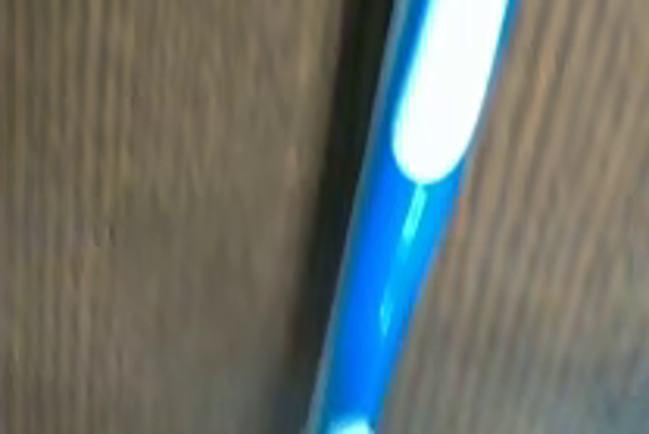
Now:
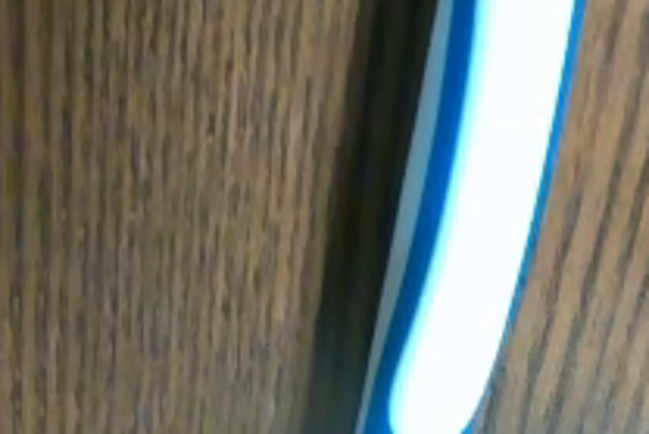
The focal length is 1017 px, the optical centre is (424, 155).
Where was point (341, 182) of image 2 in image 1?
out of view
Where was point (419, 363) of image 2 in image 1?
[421, 87]
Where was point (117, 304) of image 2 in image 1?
[165, 65]
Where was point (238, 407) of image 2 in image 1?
[265, 161]
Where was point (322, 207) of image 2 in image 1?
out of view
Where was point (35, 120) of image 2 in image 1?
out of view
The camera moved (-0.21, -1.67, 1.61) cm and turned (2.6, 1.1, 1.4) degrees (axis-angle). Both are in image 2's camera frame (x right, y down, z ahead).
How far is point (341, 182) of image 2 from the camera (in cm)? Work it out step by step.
Match in image 1: out of view, so can't triangulate
Depth ≈ 8.2 cm
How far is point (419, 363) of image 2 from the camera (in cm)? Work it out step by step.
Match in image 1: (421, 87)
Lens distortion: small
Without the rotation = (421, 87) rotated by (-2.6, -1.1, -1.4) degrees = (400, 134)
Parallax in y = 134 - 363 = -229 px
Pixels from centre = 134 - 155 = -21 px
Depth = (focal length × move down - pixels from centre × move ahead) / parallax = (1017 × (-1.67) - (-21) × 1.61) / (-229) = (-1698.39 - (-33.81)) / (-229) = -1664.58 / (-229) = 7.3 cm
